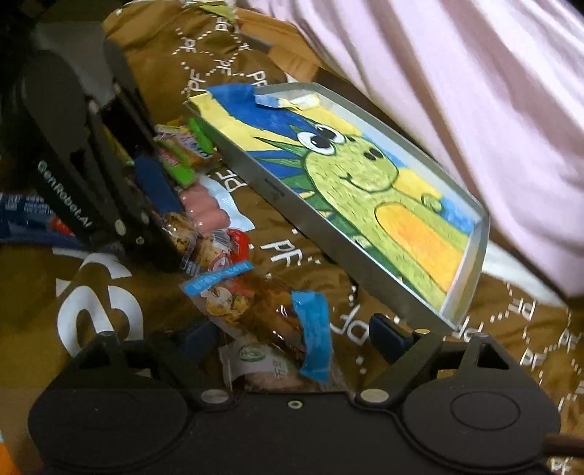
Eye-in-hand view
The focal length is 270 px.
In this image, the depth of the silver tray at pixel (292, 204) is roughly 0.22 meters.
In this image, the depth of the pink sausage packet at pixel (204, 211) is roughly 0.21 meters.
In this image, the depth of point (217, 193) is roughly 0.23 meters.
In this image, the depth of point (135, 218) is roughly 0.11 meters.
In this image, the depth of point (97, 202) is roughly 0.08 meters.
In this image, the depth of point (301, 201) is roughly 0.21 meters.
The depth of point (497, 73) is 0.26 meters.
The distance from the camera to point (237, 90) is 0.30 meters.
